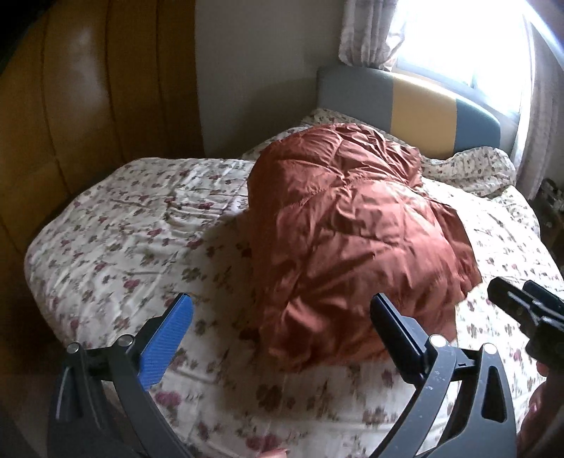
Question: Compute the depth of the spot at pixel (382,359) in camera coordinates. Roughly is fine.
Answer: It's 18 cm away.

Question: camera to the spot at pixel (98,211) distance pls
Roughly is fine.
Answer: I'd say 41 cm.

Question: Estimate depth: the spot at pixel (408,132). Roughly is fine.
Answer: Maybe 84 cm.

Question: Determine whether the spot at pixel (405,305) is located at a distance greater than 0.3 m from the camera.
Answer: no

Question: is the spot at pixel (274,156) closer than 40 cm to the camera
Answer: yes

